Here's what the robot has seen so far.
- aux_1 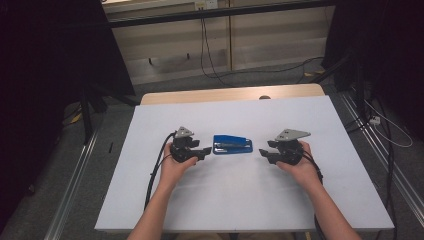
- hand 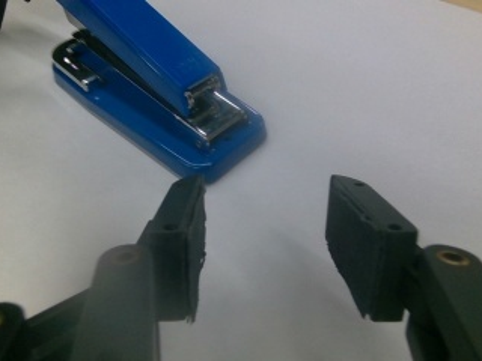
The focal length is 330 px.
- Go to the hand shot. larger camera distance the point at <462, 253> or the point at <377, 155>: the point at <377, 155>
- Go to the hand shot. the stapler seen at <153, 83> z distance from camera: 14.4 cm
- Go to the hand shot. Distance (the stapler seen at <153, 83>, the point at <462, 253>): 12.8 cm
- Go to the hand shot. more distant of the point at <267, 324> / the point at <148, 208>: the point at <148, 208>
